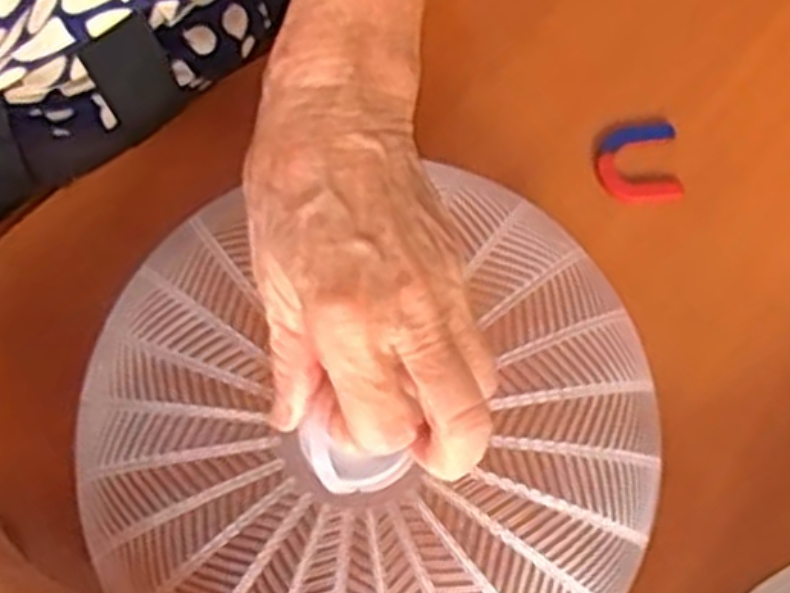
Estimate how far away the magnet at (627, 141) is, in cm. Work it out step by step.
Edges: (595, 177), (678, 178)
Actual size ≈ 3.9 cm
Size in the image = √((678 − 595)² + (178 − 177)²) = 83 px
Focal length ≈ 1020 px
Depth = focal length × actual size / size in the image = 1020 × 3.9 / 83 = 47.9 cm
